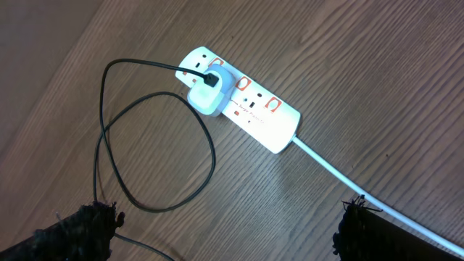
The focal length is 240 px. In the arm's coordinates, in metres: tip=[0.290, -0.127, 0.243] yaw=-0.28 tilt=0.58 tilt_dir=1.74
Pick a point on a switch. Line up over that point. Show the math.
Switch: pixel (243, 82)
Going straight down, the gripper lands at: (278, 169)
Error right in the image: about -0.047 m
Error up in the image: about 0.126 m
Image right, in the arm's axes = (cos(yaw), sin(yaw)) = (cos(-0.28), sin(-0.28)) = (0.961, -0.276)
Image up, in the arm's axes = (-sin(yaw), cos(yaw)) = (0.276, 0.961)
Move = error right * image right + error up * image up = -0.047 * (0.961, -0.276) + 0.126 * (0.276, 0.961) = (-0.010, 0.134) m
Goal = tip + move = (0.290, -0.127) + (-0.010, 0.134) = (0.280, 0.007) m
Length of the move = sqrt((-0.010)^2 + 0.134^2) = 0.134 m
Lined up to begin with (within 0.02 m)? 0.134 >= 0.02, so no
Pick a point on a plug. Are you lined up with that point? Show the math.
Plug: pixel (210, 91)
Going straight down, the gripper lands at: (278, 169)
Error right in the image: about -0.085 m
Error up in the image: about 0.106 m
Image right, in the arm's axes = (cos(yaw), sin(yaw)) = (cos(-0.28), sin(-0.28)) = (0.961, -0.276)
Image up, in the arm's axes = (-sin(yaw), cos(yaw)) = (0.276, 0.961)
Move = error right * image right + error up * image up = -0.085 * (0.961, -0.276) + 0.106 * (0.276, 0.961) = (-0.052, 0.125) m
Goal = tip + move = (0.290, -0.127) + (-0.052, 0.125) = (0.238, -0.002) m
Length of the move = sqrt((-0.052)^2 + 0.125^2) = 0.135 m
Lined up (within 0.02 m)? 0.135 >= 0.02, so no
